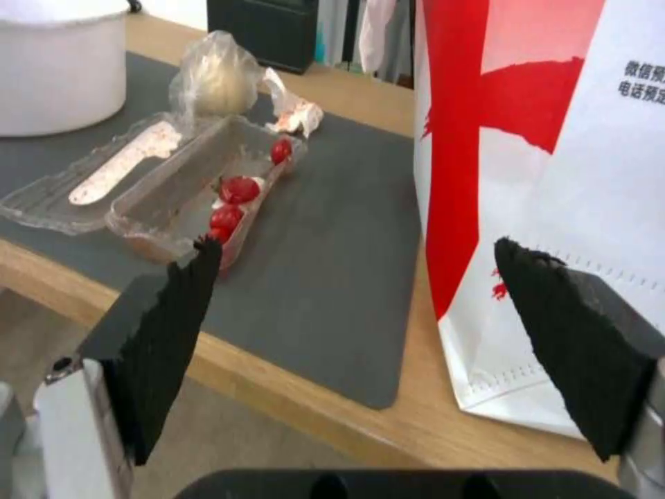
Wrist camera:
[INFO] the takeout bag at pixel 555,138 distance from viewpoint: 16.3 centimeters.
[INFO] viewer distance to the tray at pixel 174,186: 31.6 centimeters.
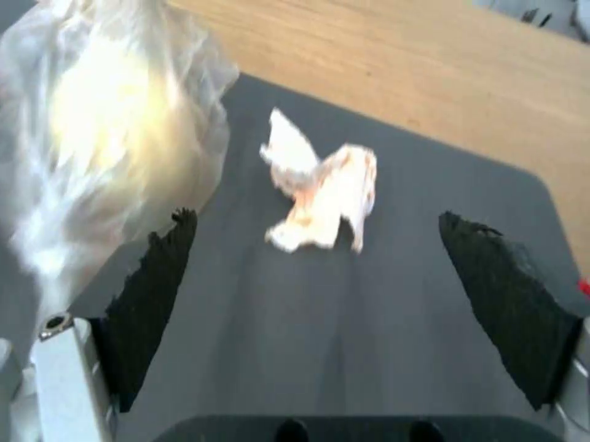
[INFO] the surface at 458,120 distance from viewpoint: 28.8 centimeters.
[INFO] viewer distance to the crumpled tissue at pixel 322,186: 18.0 centimeters.
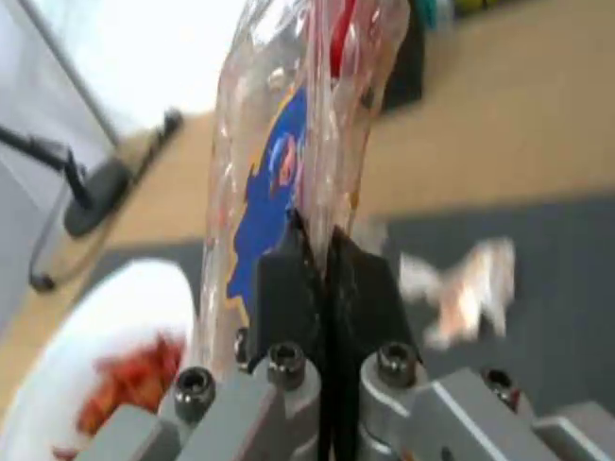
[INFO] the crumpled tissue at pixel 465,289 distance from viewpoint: 37.1 centimeters.
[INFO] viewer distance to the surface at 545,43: 52.3 centimeters.
